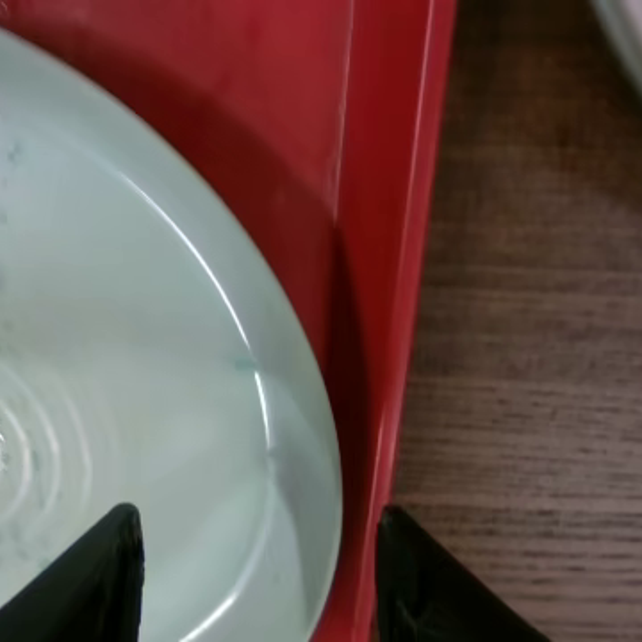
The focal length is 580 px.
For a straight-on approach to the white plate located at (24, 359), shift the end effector 5.1 centimetres left and 1.1 centimetres up.
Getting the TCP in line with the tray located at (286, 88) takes 0.5 centimetres right and 6.5 centimetres up.
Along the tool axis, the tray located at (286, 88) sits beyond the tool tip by 4.9 centimetres.
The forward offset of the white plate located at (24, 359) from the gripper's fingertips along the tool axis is 3.8 centimetres.
